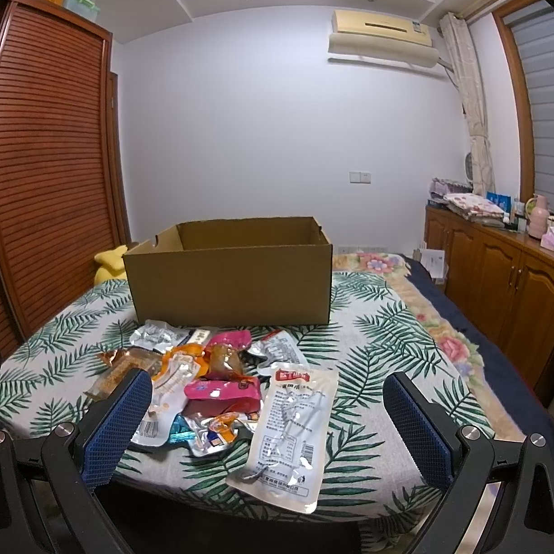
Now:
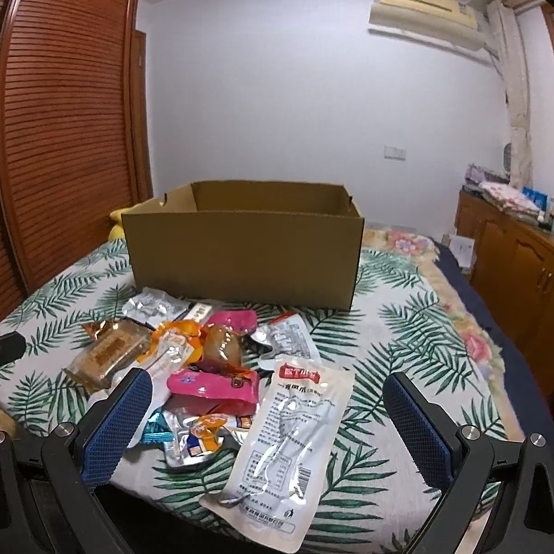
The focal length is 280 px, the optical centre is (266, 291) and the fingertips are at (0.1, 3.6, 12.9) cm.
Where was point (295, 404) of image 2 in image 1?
[292, 398]
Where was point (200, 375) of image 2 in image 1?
[211, 383]
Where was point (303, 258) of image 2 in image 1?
[284, 284]
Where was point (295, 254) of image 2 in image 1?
[277, 281]
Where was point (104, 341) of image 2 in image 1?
[119, 367]
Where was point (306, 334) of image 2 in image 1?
[293, 345]
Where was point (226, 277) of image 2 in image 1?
[219, 305]
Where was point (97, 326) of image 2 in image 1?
[110, 354]
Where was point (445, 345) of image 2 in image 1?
[414, 342]
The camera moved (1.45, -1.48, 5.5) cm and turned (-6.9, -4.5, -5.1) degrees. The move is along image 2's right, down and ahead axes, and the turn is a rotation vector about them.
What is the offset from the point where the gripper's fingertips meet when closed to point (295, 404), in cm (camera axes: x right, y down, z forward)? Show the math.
In image 1: (292, 398)
Lens distortion: small
Without the rotation = (292, 398) rotated by (6.9, 4.5, 5.1) degrees = (305, 364)
Shift in y = 364 - 404 = -40 px
Pixels from centre = 364 - 291 = 73 px
Depth = (focal length * move down - pixels from centre * move ahead) / shift = (280 * (-1.48) - 73 * 5.5) / (-40) = (-414.4 - 401.5) / (-40) = -815.9 / (-40) = 20.4 cm
Right of the camera ~ 2.2 cm
Down from the camera ~ 8.8 cm
From the fingertips = (right, down, depth) - fingertips = (2.2, 8.8, 20.4) - (0.1, 3.6, 12.9) = (2.1, 5.2, 7.5) cm
Between the fingers? no
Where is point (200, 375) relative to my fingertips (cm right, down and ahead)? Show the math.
In image 1: (211, 383)
Lens distortion: small
Without the rotation = (211, 383) rotated by (6.9, 4.5, 5.1) degrees = (229, 342)
Shift in y = 342 - 375 = -33 px
Pixels from centre = 342 - 291 = 51 px
Depth = (focal length * move down - pixels from centre * move ahead) / shift = (280 * (-1.48) - 51 * 5.5) / (-33) = (-414.4 - 280.5) / (-33) = -694.9 / (-33) = 21.1 cm
Right of the camera ~ -5.3 cm
Down from the camera ~ 6.7 cm
From the fingertips = (right, down, depth) - fingertips = (-5.3, 6.7, 21.1) - (0.1, 3.6, 12.9) = (-5.4, 3.1, 8.2) cm
Between the fingers? no
